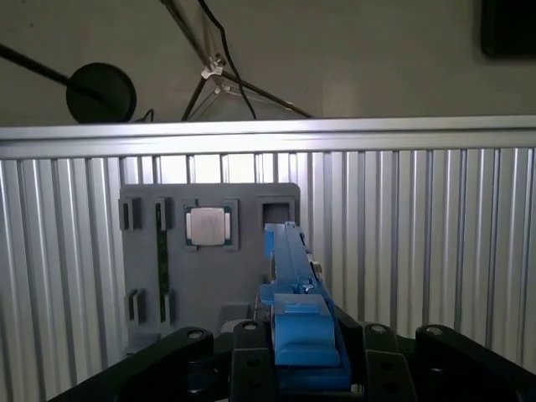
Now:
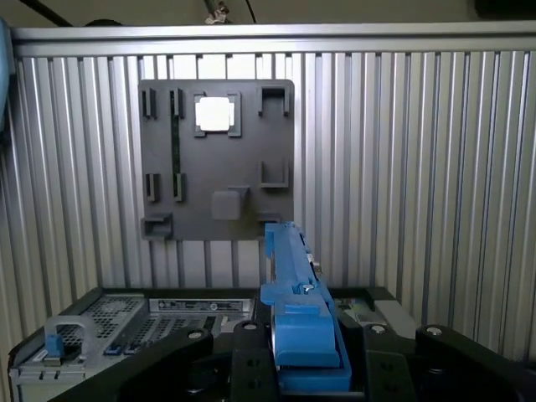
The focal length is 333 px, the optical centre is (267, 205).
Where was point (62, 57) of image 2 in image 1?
[33, 159]
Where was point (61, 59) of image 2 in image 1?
[32, 161]
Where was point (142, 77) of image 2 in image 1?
[125, 181]
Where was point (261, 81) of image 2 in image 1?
[262, 186]
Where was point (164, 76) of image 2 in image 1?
[150, 180]
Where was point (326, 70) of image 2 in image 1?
[336, 170]
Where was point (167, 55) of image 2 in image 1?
[153, 156]
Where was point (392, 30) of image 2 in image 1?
[411, 124]
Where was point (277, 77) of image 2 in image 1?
[280, 180]
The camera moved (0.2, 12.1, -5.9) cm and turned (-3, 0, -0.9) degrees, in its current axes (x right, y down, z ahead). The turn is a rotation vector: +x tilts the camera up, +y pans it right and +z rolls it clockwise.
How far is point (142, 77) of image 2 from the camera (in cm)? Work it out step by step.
Match in image 1: (125, 181)
Lens distortion: small
Without the rotation = (125, 181) rotated by (3, 0, 0.9) degrees = (125, 161)
Shift in y = 161 − 77 = 84 px
Pixels from centre = 161 − 205 = -44 px
Depth = (focal length × move down − pixels from centre × move ahead) ÷ shift = (333 × 12.1 − (-44) × (-5.9)) ÷ 84 = (4029.3 − 259.6) ÷ 84 = 3769.7 ÷ 84 = 44.9 cm
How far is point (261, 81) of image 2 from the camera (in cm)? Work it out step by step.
Match in image 1: (262, 186)
Lens distortion: small
Without the rotation = (262, 186) rotated by (3, 0, 0.9) degrees = (262, 168)
Shift in y = 168 − 81 = 87 px
Pixels from centre = 168 − 205 = -37 px
Depth = (focal length × move down − pixels from centre × move ahead) ÷ shift = (333 × 12.1 − (-37) × (-5.9)) ÷ 87 = (4029.3 − 218.3) ÷ 87 = 3811 ÷ 87 = 43.8 cm
